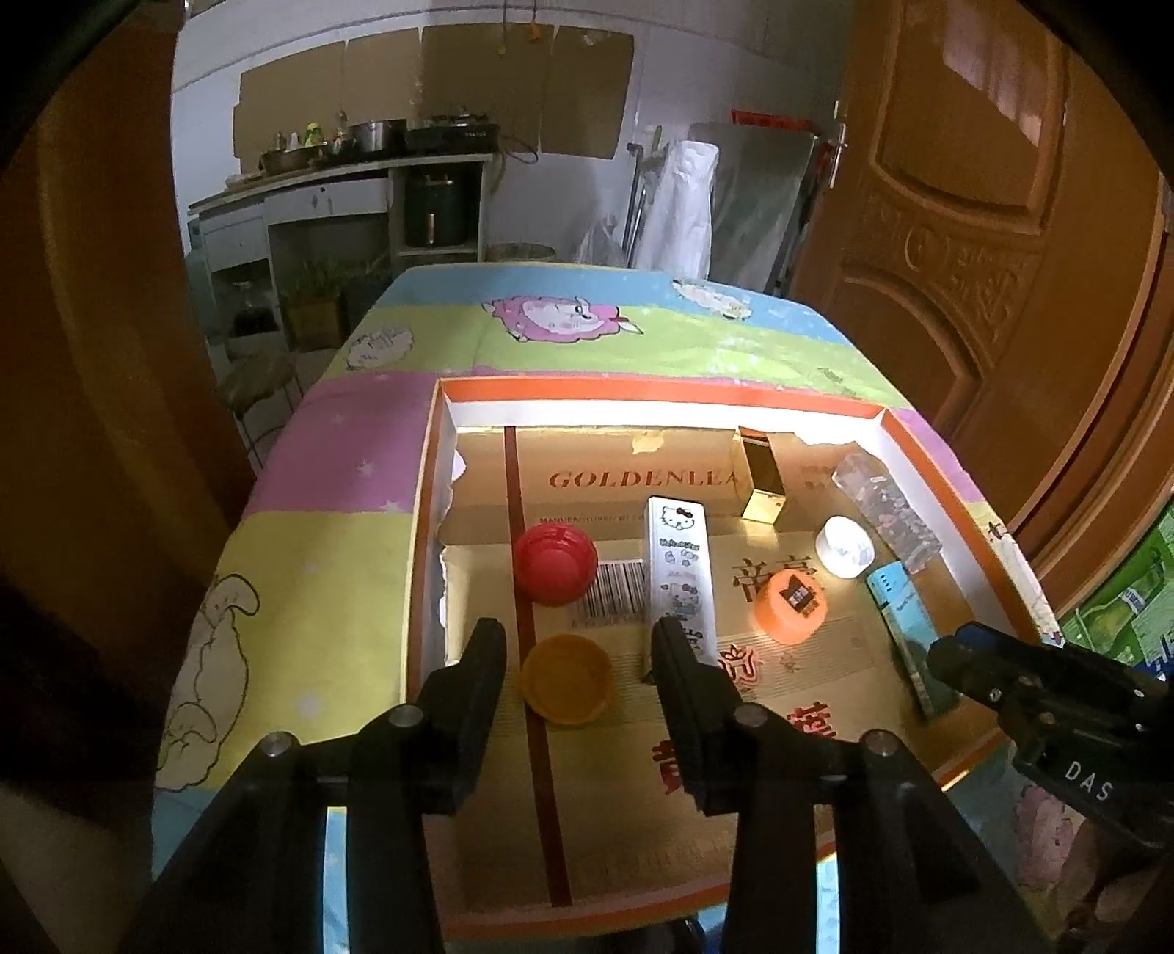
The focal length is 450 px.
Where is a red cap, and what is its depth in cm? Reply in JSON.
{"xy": [552, 561], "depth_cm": 16.4}
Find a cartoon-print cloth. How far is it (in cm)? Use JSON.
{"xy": [352, 470], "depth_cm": 20.7}
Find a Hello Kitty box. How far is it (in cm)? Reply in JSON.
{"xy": [679, 572], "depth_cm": 16.6}
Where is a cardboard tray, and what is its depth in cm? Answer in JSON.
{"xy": [660, 389], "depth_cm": 23.8}
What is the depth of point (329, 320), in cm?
142.8
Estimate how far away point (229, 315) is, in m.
1.338
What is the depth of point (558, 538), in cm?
16.8
